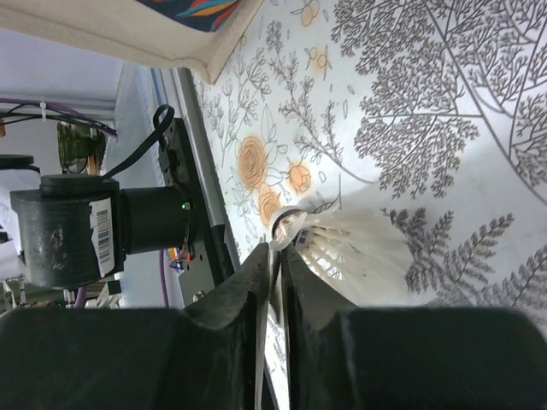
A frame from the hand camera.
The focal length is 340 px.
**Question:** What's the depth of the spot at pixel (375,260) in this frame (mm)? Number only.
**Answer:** 164

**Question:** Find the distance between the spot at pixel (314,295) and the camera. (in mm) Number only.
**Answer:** 86

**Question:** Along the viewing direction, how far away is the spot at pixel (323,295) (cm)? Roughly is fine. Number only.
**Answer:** 9

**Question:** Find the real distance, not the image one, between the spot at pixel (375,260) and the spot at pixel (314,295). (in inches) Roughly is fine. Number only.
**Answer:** 3

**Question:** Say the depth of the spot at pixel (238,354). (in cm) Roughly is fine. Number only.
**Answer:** 8

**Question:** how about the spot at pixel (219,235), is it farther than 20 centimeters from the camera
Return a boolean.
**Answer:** True

